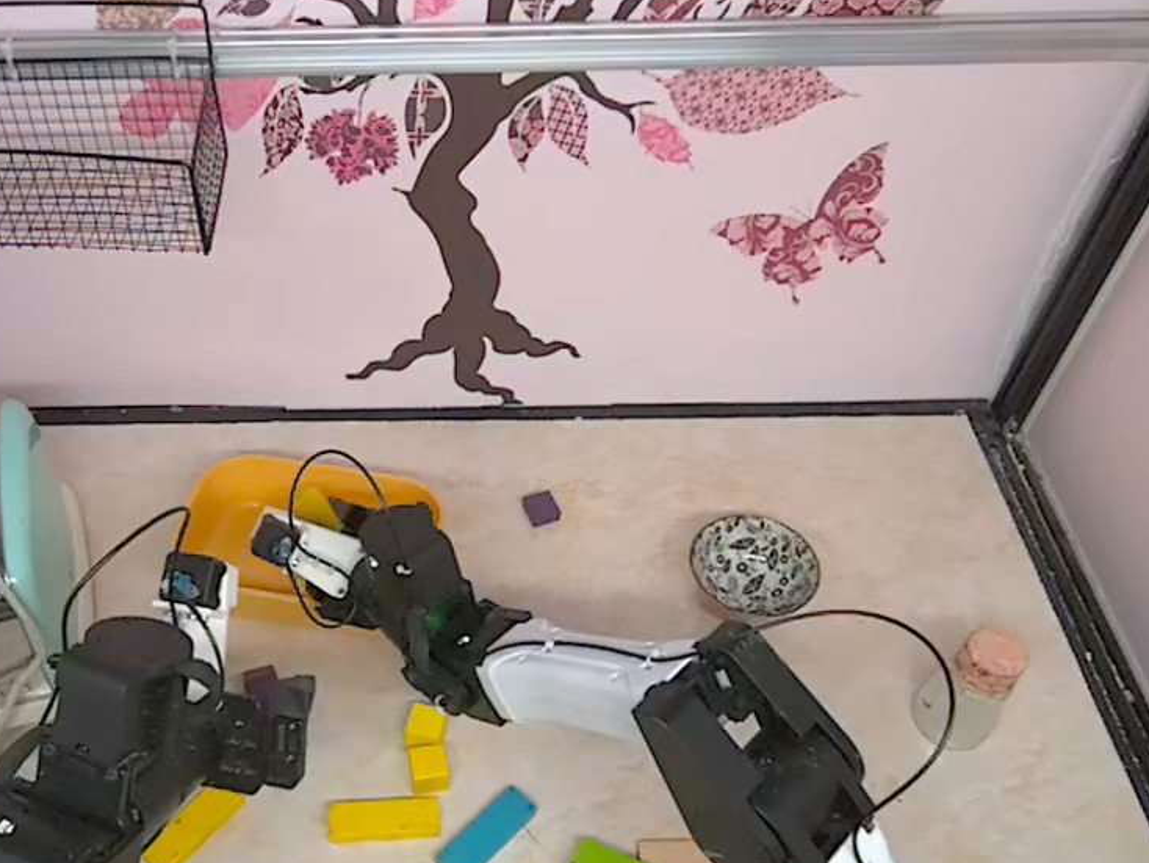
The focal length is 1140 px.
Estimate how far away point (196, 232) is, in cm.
88.0
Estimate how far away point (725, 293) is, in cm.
117.8
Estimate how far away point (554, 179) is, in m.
1.073
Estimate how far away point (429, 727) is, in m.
0.972
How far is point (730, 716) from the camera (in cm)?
68.7
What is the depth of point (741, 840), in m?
0.622
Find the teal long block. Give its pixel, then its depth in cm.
(464, 859), 91.4 cm
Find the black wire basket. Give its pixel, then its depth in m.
(129, 165), 0.838 m
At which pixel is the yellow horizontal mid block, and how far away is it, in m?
(348, 819), 0.932 m
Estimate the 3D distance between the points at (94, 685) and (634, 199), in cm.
74.6
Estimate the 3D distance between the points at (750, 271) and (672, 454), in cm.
20.3
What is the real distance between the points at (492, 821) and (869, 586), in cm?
44.3
